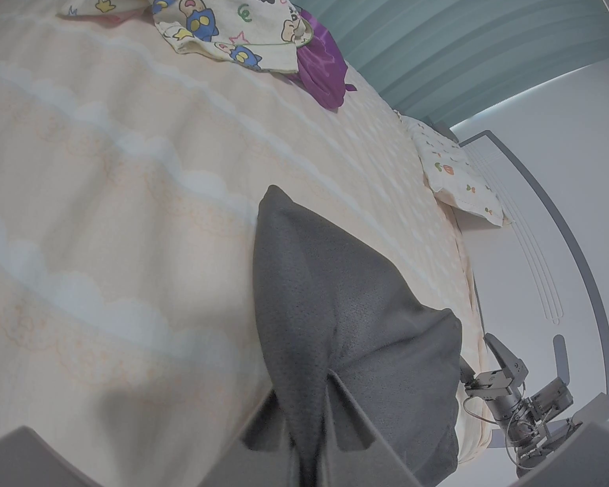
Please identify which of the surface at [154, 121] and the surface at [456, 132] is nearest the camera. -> The surface at [154, 121], I think.
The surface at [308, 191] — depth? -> Somewhere near 16.3 cm.
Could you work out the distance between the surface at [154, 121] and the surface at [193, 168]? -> Somewhere around 4.1 cm.
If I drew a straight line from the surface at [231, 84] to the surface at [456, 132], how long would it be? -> Roughly 162.8 cm.
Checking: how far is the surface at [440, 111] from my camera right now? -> Roughly 120.6 cm.
